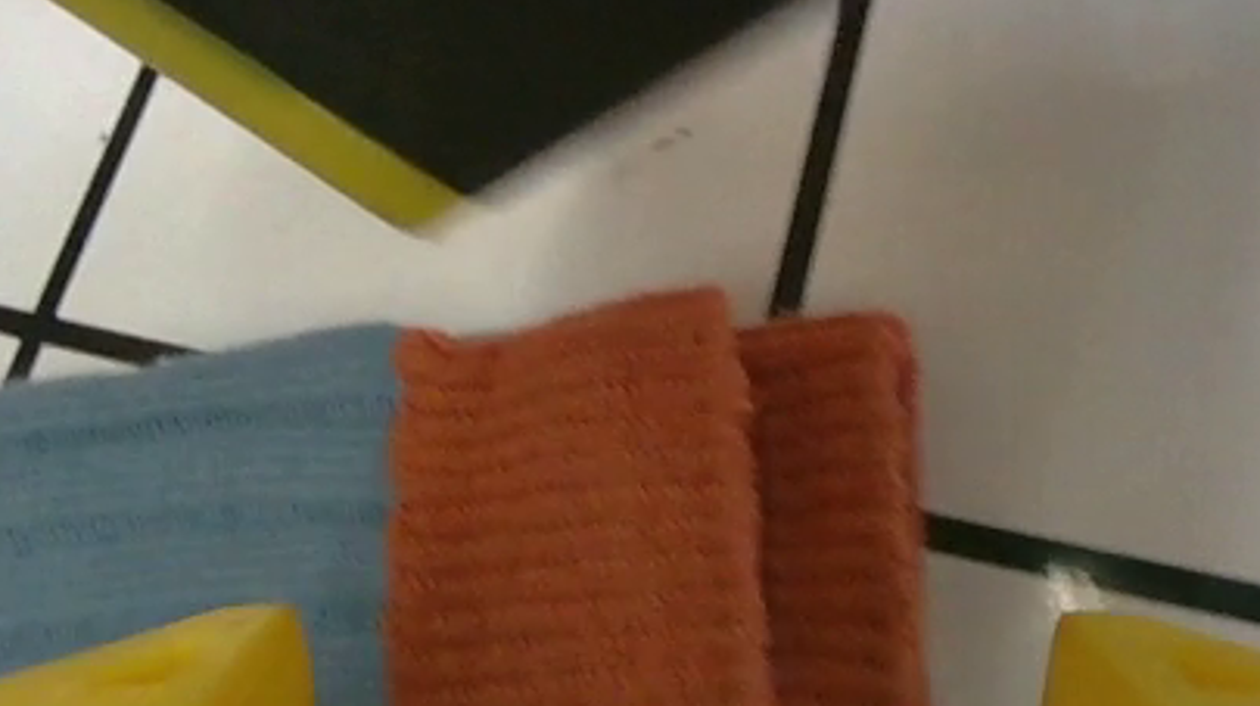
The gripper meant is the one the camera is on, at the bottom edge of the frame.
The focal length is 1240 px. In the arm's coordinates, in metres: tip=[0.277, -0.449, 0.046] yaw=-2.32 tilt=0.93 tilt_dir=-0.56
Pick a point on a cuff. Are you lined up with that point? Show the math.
Cuff: pixel (633, 623)
Spot straight below the gripper: (734, 697)
Error right in the picture ≈ -0.010 m
Error up in the picture ≈ 0.007 m
Picture right, in the arm's axes = (cos(yaw), sin(yaw)) = (cos(-2.32), sin(-2.32)) = (-0.681, -0.732)
Picture up, in the arm's axes = (-sin(yaw), cos(yaw)) = (0.732, -0.681)
Move = error right × picture right + error up × picture up = -0.010 × (-0.681, -0.732) + 0.007 × (0.732, -0.681) = (0.012, 0.003) m
Target = tip + move = (0.277, -0.449) + (0.012, 0.003) = (0.289, -0.446) m
Distance to move = √(0.012² + 0.003²) = 0.012 m
Lined up (within 0.02 m)? 0.012 < 0.02, so yes
